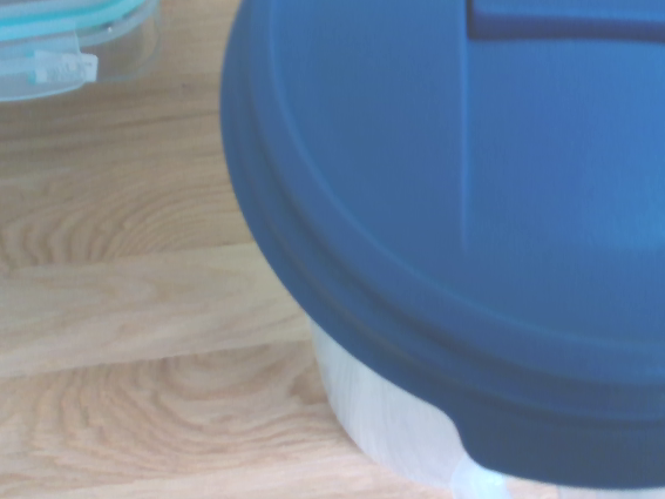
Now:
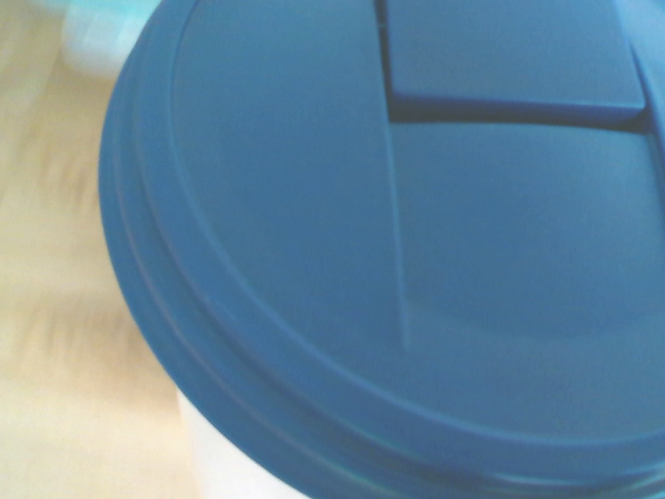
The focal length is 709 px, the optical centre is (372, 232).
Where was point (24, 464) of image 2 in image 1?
out of view
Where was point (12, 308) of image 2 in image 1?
[8, 397]
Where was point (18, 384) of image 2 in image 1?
[38, 486]
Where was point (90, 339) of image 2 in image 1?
[110, 407]
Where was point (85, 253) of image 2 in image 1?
[75, 309]
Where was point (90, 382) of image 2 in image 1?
[124, 457]
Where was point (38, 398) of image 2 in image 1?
[66, 496]
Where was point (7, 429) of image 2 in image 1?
out of view
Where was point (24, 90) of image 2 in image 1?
out of view
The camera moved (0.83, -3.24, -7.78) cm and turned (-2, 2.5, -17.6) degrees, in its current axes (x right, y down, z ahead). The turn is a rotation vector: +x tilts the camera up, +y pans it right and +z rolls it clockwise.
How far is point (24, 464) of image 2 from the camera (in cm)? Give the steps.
Same point in image 1: out of view, so can't triangulate
Depth ≈ 35.7 cm
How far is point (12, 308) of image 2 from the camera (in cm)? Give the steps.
Same point in image 1: (8, 397)
Lens distortion: small
Without the rotation = (8, 397) rotated by (2, -2.5, 17.6) degrees = (-60, 251)
Shift in x = -60 − 12 = -72 px
Pixels from centre = -60 − 372 = -432 px
Depth = (focal length × move right − pixels from centre × move ahead) / shift = (709 × 0.83 − (-432) × (-7.78)) / (-72) = (588.47 − 3360.96) / (-72) = -2772.49 / (-72) = 38.5 cm
